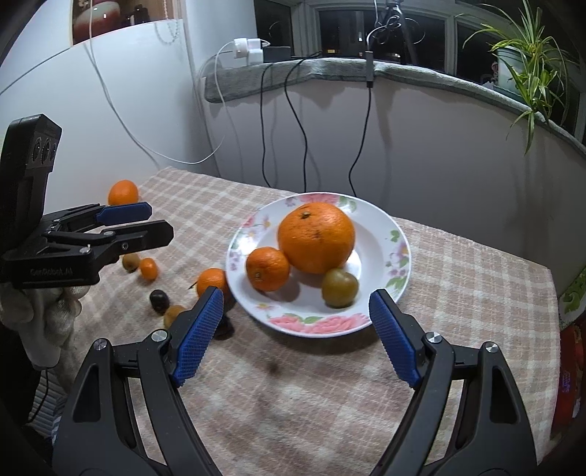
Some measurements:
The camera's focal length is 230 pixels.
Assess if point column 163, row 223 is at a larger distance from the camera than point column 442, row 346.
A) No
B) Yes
B) Yes
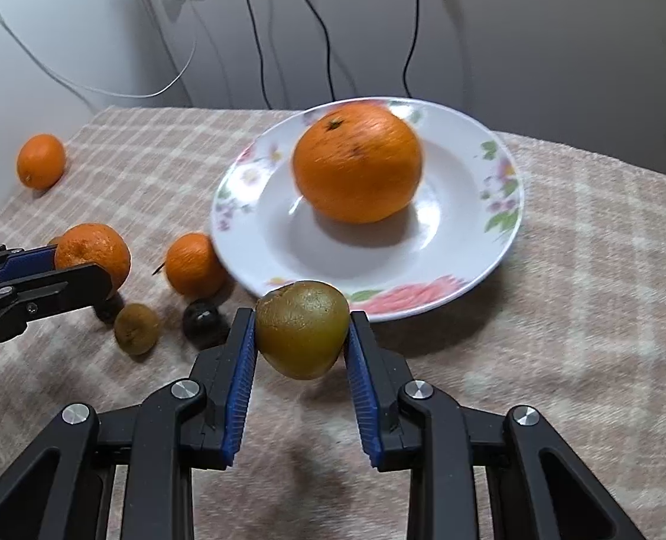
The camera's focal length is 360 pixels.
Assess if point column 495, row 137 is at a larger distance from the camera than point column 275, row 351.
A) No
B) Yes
B) Yes
